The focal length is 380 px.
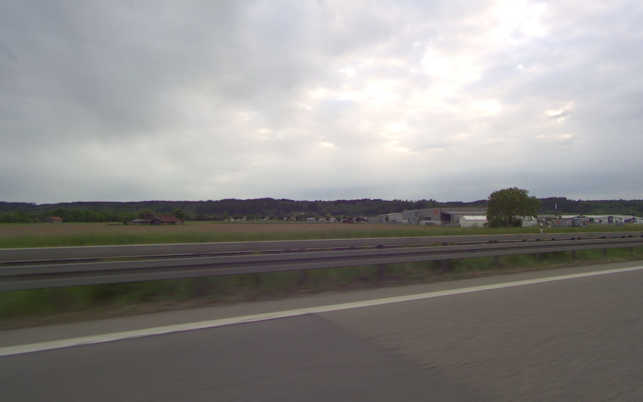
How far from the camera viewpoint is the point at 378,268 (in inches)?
356

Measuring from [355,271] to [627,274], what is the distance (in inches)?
285

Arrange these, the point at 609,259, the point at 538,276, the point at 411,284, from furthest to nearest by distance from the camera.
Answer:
1. the point at 609,259
2. the point at 538,276
3. the point at 411,284

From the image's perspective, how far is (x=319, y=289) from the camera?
23.6 ft

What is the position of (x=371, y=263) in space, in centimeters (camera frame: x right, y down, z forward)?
(105, 126, 800)

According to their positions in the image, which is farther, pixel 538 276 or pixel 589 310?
pixel 538 276

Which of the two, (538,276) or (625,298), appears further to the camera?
(538,276)

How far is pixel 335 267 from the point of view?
756cm

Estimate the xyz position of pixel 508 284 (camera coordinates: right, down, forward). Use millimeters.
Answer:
(4005, 1721, 8139)

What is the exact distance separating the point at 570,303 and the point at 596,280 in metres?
3.02

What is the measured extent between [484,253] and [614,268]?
14.4 ft

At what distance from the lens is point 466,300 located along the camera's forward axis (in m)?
6.51

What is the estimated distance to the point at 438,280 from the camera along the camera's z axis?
839 cm

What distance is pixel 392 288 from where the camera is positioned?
7.57 m

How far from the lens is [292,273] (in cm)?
802

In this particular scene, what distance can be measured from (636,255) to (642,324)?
1067 centimetres

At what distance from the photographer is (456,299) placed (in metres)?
6.64

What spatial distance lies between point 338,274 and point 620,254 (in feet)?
37.3

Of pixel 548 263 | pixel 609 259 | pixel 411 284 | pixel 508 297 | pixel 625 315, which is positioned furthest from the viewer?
pixel 609 259

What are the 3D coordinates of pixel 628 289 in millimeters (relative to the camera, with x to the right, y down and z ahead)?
(6210, 1727, 7639)

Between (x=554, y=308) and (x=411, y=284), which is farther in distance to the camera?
(x=411, y=284)

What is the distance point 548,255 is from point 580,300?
5.57 metres

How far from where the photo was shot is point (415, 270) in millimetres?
9337
